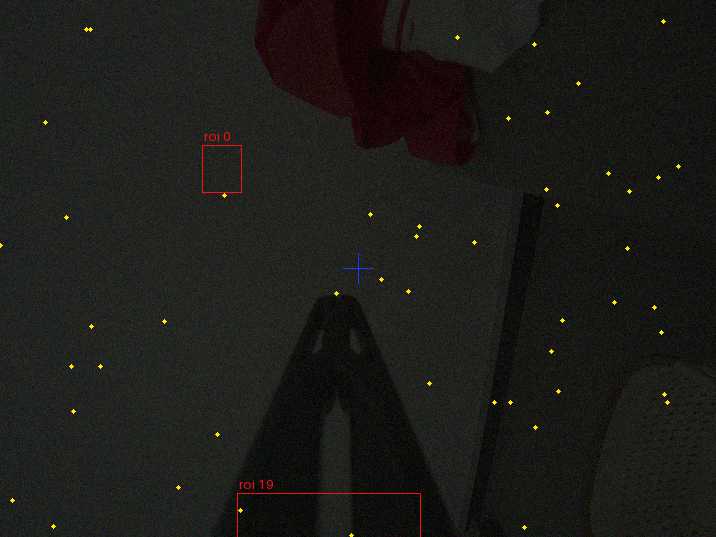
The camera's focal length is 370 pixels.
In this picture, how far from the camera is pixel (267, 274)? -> 650 millimetres
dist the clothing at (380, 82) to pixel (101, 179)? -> 509 millimetres
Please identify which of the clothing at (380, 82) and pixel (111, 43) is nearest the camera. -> the clothing at (380, 82)
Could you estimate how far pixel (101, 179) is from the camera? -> 553 millimetres
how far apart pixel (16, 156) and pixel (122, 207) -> 159 millimetres
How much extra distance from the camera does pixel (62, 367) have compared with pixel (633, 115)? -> 499 millimetres
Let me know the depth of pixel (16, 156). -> 521 millimetres
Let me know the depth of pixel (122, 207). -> 573 millimetres
